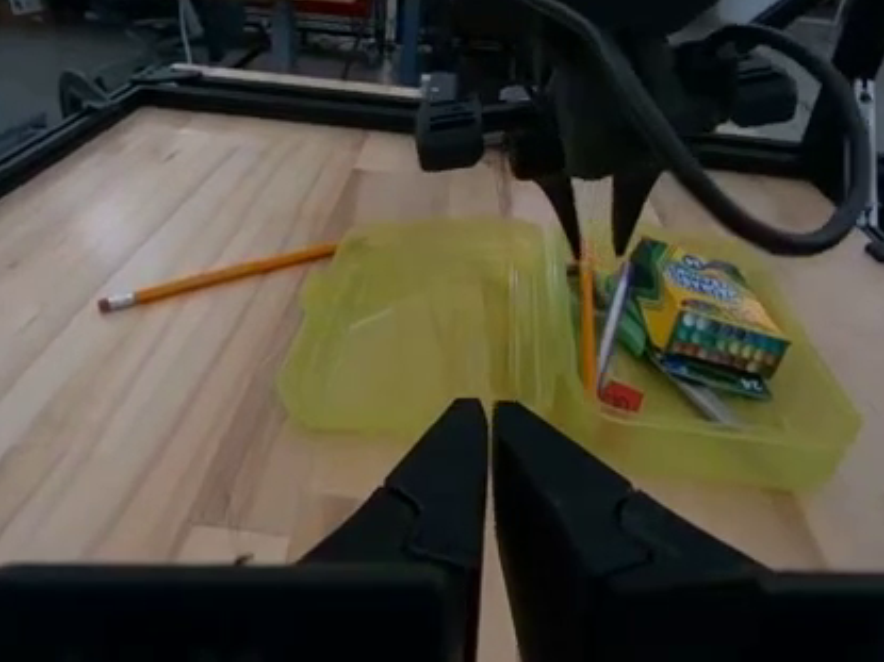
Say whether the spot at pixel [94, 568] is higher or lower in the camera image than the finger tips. lower
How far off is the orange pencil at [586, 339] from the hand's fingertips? 12.1 in
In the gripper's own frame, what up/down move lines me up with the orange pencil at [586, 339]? 3.7 in down
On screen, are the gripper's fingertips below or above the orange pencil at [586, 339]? below
